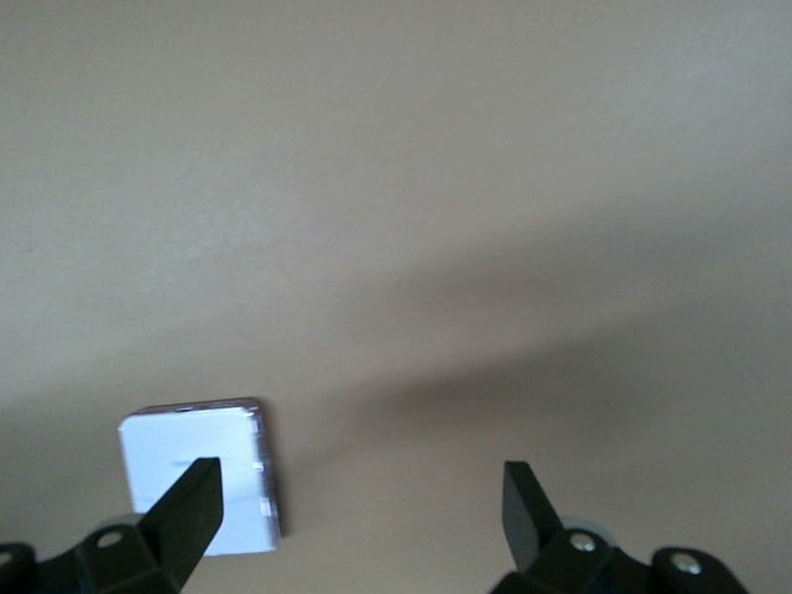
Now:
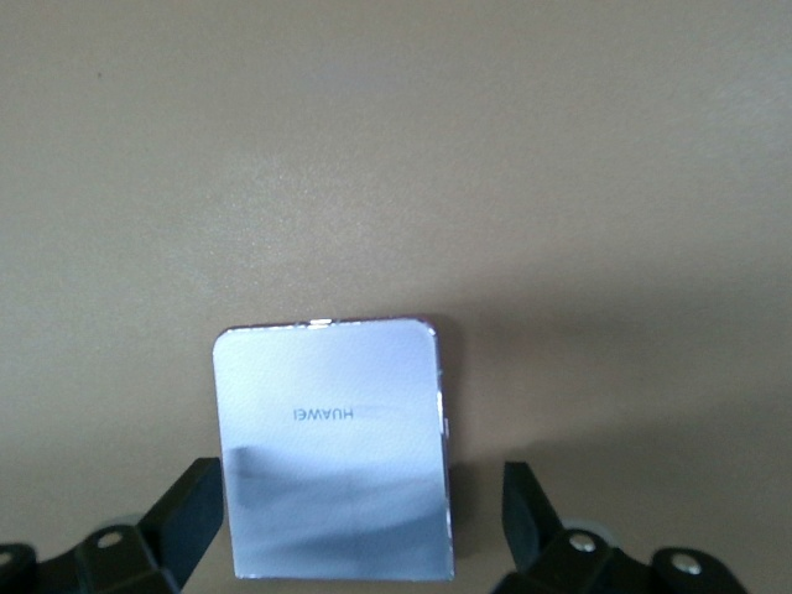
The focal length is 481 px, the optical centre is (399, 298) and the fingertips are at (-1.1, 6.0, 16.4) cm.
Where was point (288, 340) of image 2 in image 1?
[165, 422]
